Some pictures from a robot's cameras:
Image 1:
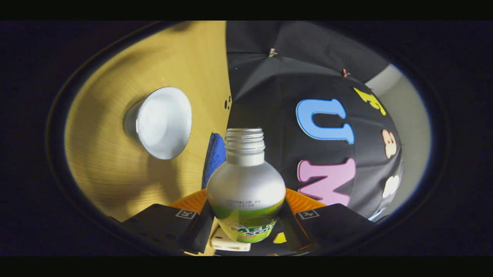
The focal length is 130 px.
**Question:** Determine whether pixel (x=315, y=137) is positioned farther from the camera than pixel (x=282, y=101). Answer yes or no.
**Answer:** no

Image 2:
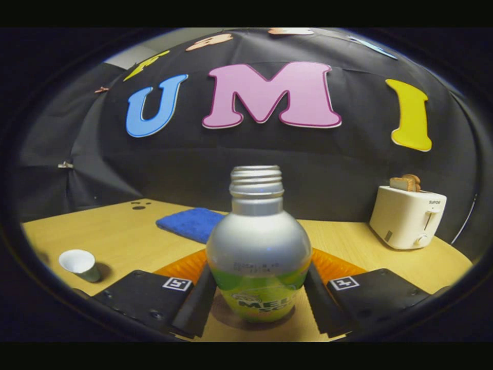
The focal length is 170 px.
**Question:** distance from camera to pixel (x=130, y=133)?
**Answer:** approximately 578 mm

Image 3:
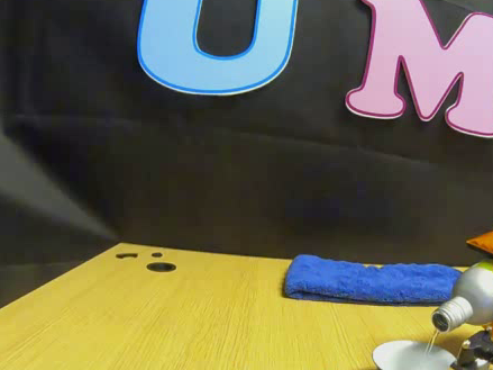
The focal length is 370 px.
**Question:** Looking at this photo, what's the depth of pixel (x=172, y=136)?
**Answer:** approximately 655 mm

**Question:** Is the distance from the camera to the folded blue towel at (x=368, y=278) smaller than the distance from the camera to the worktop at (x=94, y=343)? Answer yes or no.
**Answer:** no

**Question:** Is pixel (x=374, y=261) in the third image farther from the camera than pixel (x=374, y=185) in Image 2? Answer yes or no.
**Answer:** yes

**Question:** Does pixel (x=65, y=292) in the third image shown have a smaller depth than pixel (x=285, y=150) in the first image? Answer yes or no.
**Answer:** yes

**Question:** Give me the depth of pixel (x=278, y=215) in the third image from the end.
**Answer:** approximately 105 mm

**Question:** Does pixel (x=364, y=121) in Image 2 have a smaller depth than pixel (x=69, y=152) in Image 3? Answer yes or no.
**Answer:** yes

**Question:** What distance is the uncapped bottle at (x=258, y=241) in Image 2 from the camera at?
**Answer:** approximately 84 mm

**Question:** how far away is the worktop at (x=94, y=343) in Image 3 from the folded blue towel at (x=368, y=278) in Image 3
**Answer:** approximately 450 mm

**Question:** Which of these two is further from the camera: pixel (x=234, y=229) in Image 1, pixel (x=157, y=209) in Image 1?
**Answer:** pixel (x=234, y=229) in Image 1

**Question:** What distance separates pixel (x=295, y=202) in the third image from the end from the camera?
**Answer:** approximately 99 mm

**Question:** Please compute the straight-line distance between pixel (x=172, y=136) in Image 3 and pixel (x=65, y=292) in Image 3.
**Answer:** approximately 367 mm

